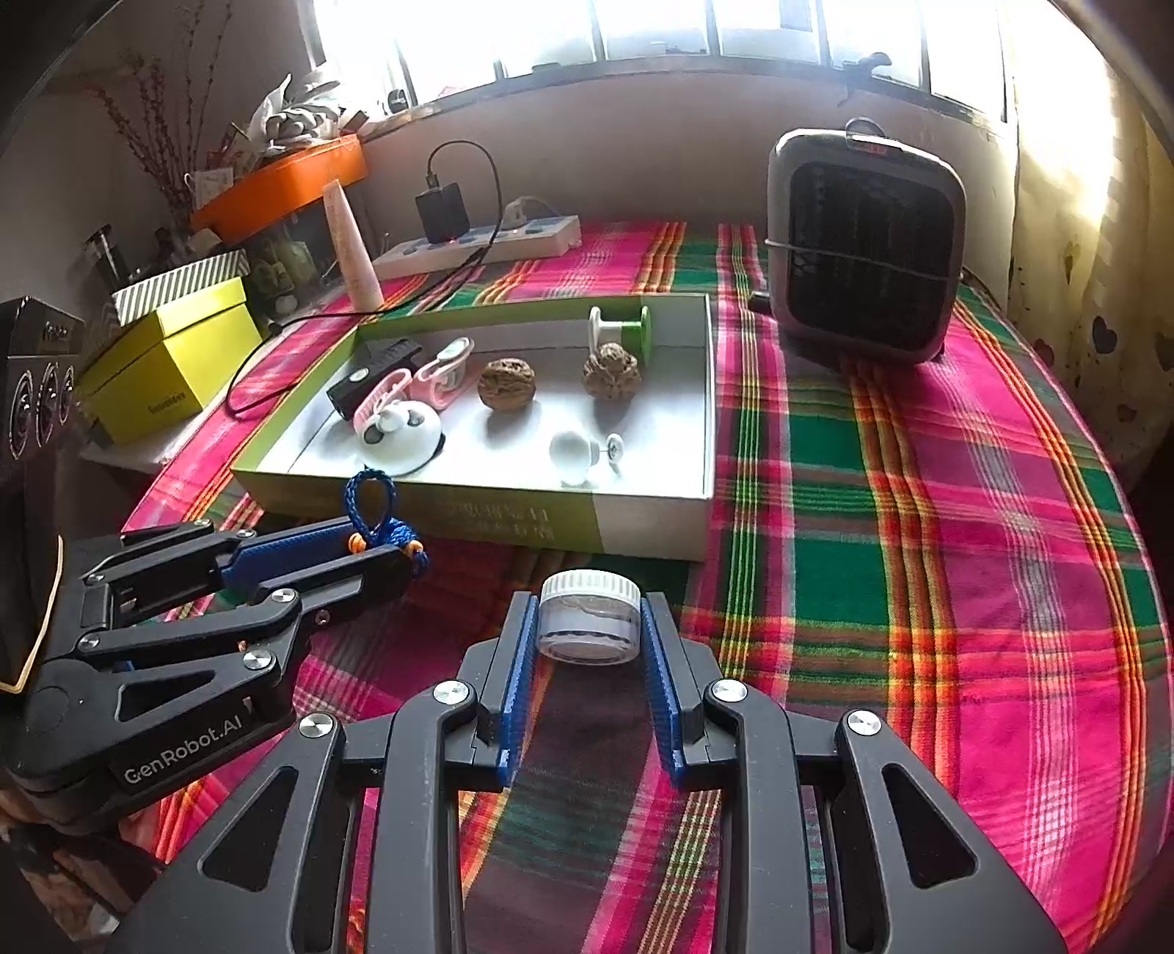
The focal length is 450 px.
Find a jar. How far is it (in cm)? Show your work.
Pixel: (588, 610)
Endpoints: (538, 617), (640, 617)
Size in the image = 640 − 538 = 102 px
Real size ≈ 2.5 cm
Depth = focal length × real size / size in the image = 450 × 2.5 / 102 = 11.0 cm
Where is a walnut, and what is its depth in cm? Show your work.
Pixel: (507, 385)
Endpoints: (478, 384), (536, 384)
Size in the image = 536 − 478 = 58 px
Real size ≈ 2.9 cm
Depth = focal length × real size / size in the image = 450 × 2.9 / 58 = 22.5 cm
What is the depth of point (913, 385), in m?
0.205
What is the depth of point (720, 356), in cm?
24.3
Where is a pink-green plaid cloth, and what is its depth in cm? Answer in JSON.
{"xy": [927, 551], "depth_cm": 14.1}
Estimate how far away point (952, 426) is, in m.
0.181
